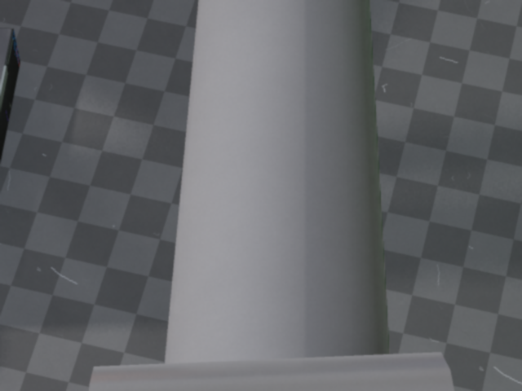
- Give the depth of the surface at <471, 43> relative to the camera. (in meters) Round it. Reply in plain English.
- The surface at <471, 43> sits 0.89 meters from the camera.
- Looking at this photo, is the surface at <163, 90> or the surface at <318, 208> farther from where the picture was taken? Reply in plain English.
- Of the pair the surface at <163, 90> and the surface at <318, 208>, the one farther out is the surface at <163, 90>.
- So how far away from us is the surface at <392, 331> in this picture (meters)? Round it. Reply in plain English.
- Looking through the camera, the surface at <392, 331> is about 0.81 meters away.
